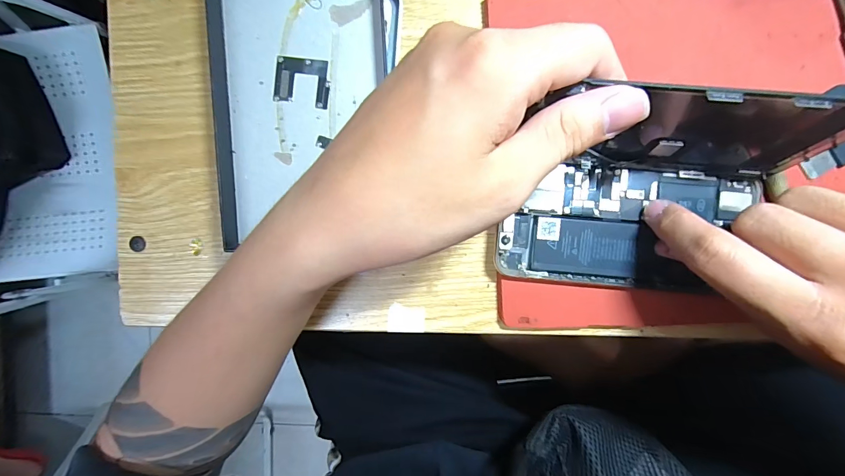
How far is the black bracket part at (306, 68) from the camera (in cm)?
21.0
